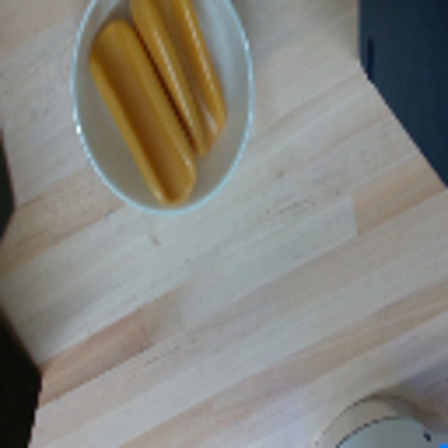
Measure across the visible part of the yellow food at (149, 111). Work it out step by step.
Actual size ≈ 3.2 cm
Edge pixels: (121, 125), (168, 102)
Apparent size = √((168 - 121)² + (125 - 102)²) = 52 px
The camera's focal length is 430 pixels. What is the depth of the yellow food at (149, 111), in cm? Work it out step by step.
Distance = focal length × actual size / apparent size = 430 × 3.2 / 52 = 26.5 cm
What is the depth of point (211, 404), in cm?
45.2
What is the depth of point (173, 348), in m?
0.42
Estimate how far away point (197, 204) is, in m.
0.30
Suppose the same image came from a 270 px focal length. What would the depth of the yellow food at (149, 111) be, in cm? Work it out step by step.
Distance = focal length × actual size / apparent size = 270 × 3.2 / 52 = 16.6 cm
